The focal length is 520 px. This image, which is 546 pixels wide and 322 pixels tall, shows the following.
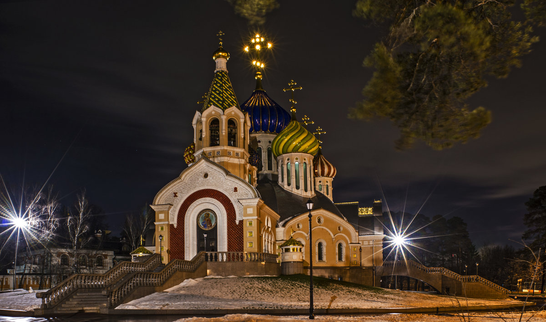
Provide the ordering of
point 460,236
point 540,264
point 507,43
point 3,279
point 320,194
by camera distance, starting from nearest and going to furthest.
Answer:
point 507,43
point 540,264
point 3,279
point 320,194
point 460,236

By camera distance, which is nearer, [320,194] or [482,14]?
[482,14]

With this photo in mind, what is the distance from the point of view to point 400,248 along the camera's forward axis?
5394 cm

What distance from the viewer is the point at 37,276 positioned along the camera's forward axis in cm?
4088

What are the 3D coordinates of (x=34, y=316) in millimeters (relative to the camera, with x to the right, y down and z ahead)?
(-8882, 5775, 19359)

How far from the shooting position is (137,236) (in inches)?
2039

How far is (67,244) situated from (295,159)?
77.5ft

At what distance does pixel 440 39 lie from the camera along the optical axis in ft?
31.8

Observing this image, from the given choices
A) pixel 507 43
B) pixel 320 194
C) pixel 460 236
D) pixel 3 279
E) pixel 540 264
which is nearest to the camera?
pixel 507 43

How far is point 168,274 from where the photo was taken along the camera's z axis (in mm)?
24562

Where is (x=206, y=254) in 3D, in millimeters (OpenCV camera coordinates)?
(-3647, 5164, 28656)

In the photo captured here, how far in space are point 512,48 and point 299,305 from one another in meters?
14.1

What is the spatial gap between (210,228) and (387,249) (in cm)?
2503

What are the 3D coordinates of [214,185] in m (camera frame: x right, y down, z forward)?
(-3.60, 1.48, 32.00)

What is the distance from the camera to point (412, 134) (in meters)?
11.2

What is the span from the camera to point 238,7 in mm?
10492

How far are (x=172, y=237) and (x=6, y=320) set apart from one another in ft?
49.1

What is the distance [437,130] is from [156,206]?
24.2 meters

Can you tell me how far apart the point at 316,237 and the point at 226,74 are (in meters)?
13.5

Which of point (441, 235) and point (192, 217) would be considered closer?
point (192, 217)

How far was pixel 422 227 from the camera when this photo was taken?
75.7 meters

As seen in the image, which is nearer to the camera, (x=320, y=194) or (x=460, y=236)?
(x=320, y=194)

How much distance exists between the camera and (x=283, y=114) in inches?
1775
